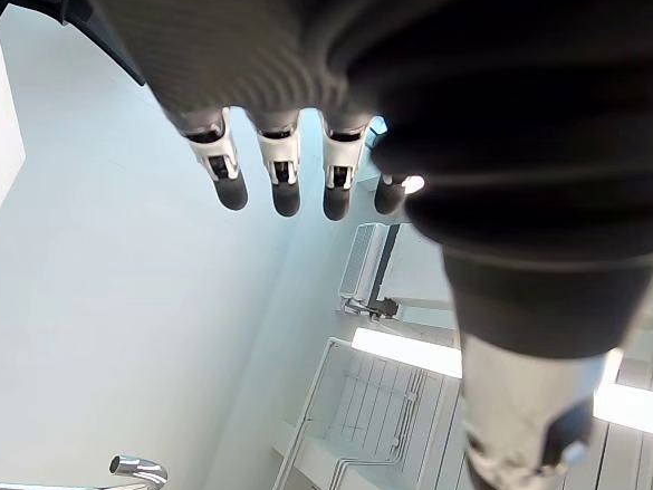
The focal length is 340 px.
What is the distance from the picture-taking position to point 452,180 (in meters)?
0.061

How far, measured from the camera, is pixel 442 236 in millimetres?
69

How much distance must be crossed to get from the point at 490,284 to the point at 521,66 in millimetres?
36

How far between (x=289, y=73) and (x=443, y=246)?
0.050 metres

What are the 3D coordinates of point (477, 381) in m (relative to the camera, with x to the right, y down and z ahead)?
(0.037, 0.033, 0.080)

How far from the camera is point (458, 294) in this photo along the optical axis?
75 millimetres

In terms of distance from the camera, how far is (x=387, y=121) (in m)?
0.067

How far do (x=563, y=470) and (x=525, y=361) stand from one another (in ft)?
0.181

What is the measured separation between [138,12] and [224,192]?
4.37 inches

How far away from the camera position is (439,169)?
0.061m

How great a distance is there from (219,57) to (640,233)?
0.272 ft

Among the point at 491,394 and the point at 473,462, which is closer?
the point at 491,394

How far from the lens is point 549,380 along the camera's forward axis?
66 mm

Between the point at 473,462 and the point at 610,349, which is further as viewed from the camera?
the point at 473,462

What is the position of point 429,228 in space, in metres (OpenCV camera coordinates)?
(0.023, -0.004, 0.073)

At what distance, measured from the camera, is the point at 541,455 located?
0.085m

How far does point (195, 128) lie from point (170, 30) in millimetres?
56

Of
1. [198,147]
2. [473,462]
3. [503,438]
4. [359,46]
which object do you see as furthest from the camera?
[198,147]

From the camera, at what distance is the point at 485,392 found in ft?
0.260

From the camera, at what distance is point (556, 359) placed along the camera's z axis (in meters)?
0.064

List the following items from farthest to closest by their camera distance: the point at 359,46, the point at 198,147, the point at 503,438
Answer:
the point at 198,147 → the point at 503,438 → the point at 359,46

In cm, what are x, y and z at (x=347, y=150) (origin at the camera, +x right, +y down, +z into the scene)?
(0.9, -4.1, 14.6)

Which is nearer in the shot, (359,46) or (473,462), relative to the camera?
(359,46)
